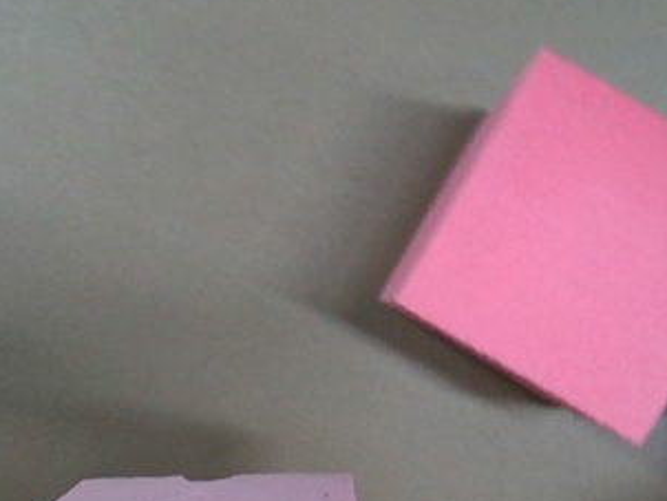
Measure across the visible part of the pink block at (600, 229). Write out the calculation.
True span ≈ 5.9 cm
Endpoints: (515, 374), (665, 119)
Span in the image = √((665 - 515)² + (374 - 119)²) = 296 px
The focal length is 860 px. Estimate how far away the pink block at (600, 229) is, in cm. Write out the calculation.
Depth = focal length × true span / span in the image = 860 × 5.9 / 296 = 17.1 cm
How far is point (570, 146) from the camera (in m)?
0.172
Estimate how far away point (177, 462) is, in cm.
24.9
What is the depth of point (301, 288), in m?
0.239
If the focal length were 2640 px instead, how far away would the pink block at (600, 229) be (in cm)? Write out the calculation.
Depth = focal length × true span / span in the image = 2640 × 5.9 / 296 = 52.6 cm
